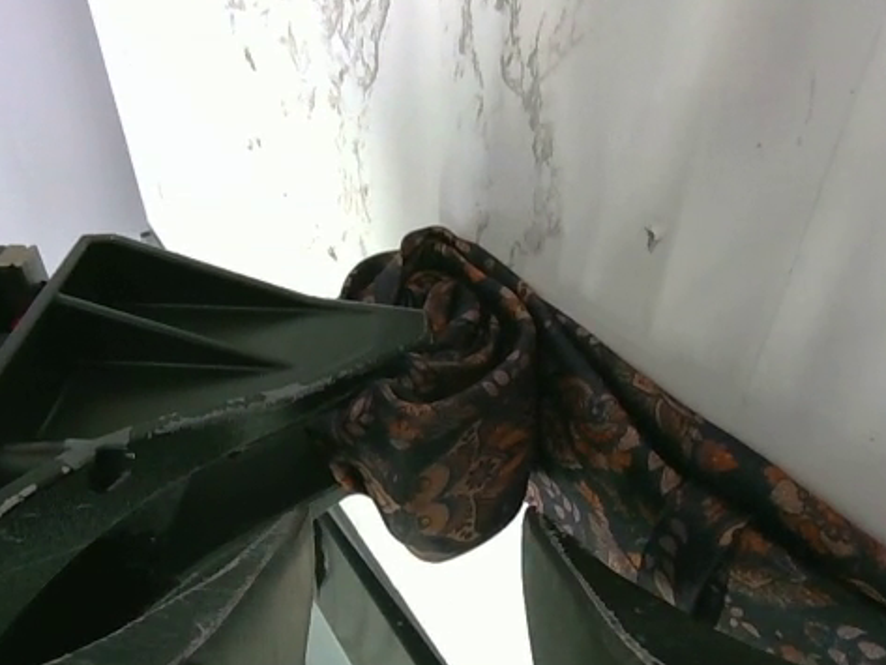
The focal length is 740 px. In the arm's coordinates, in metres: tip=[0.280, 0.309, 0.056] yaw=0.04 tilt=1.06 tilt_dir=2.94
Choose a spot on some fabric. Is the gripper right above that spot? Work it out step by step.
Fabric: at (516, 409)
Going straight down, the gripper lands at: (494, 494)
Offset right in the picture: about -0.007 m (measured parallel to the ground, though from here the point appears right of the landing spot)
Offset up in the picture: about 0.015 m
Picture right, in the arm's axes = (cos(yaw), sin(yaw)) = (cos(0.04), sin(0.04)) = (0.999, 0.040)
Picture up, in the arm's axes = (-sin(yaw), cos(yaw)) = (-0.040, 0.999)
Move = offset right * picture right + offset up * picture up = -0.007 * (0.999, 0.040) + 0.015 * (-0.040, 0.999) = (-0.008, 0.015) m
Goal = tip + move = (0.280, 0.309) + (-0.008, 0.015) = (0.272, 0.324) m
Distance to move = sqrt((-0.008)^2 + 0.015^2) = 0.017 m
Lined up (within 0.02 m)? 0.017 < 0.02, so yes
